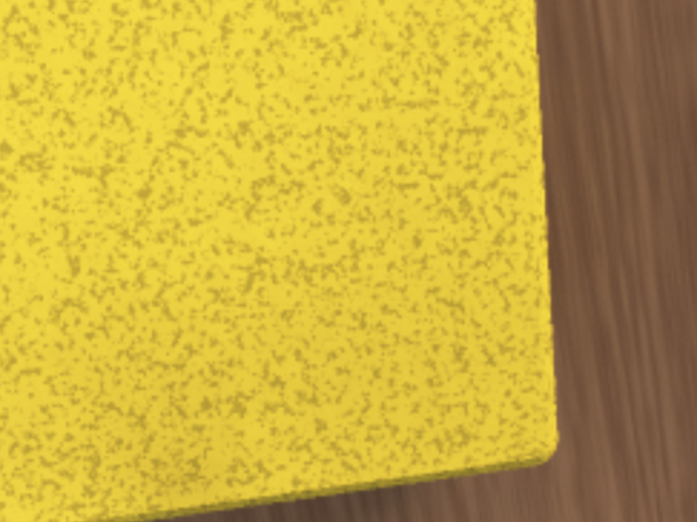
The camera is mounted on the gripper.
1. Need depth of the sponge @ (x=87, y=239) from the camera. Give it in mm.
147
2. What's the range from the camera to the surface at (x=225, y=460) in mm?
154
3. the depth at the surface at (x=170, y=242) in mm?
148
